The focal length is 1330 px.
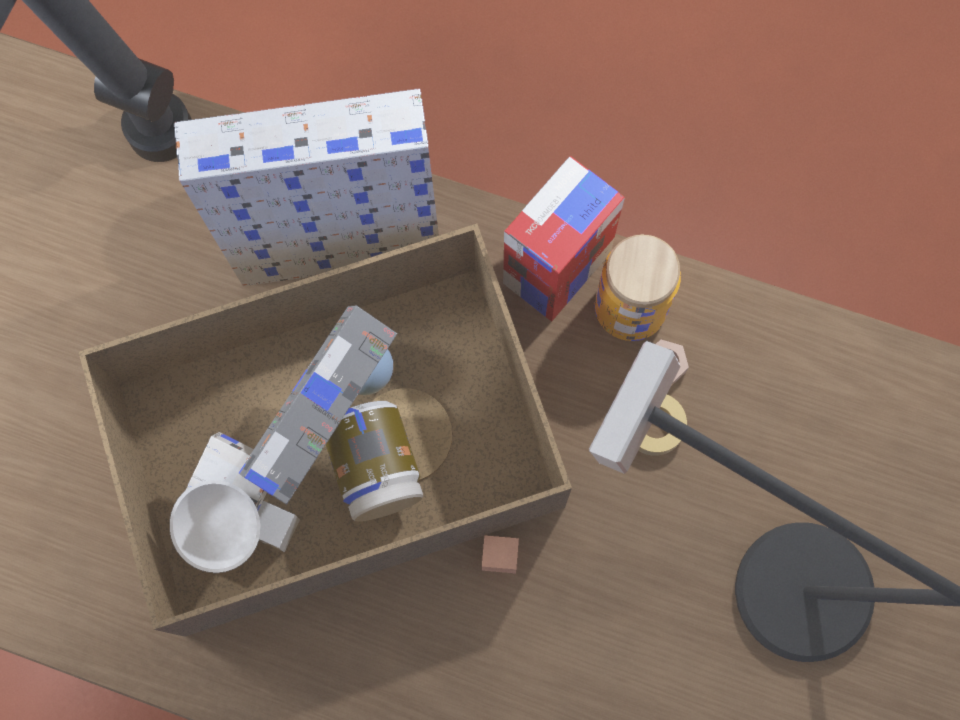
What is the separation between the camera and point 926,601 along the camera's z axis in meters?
1.021

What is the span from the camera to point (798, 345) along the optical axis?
1322 mm

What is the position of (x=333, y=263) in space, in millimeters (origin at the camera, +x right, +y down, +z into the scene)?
(-145, -95, 1317)

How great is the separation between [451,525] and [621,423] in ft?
0.915

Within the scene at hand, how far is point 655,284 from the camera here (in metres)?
1.212

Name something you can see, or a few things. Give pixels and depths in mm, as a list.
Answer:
- cube (276, 526): 1246 mm

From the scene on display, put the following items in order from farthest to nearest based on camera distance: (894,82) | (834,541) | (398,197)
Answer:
1. (894,82)
2. (834,541)
3. (398,197)

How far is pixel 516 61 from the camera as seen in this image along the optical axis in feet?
7.166

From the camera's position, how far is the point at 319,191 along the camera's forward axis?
3.729 ft

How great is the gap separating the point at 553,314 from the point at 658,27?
1.044m

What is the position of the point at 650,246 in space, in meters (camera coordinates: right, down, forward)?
(0.156, -0.104, 1.221)

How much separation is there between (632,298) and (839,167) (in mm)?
1050

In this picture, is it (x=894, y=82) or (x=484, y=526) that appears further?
(x=894, y=82)

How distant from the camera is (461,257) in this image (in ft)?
4.240

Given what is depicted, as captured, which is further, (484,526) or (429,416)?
(429,416)

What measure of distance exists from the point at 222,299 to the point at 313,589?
31.0cm

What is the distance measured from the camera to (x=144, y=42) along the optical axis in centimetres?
220.1

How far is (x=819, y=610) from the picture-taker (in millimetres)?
1240
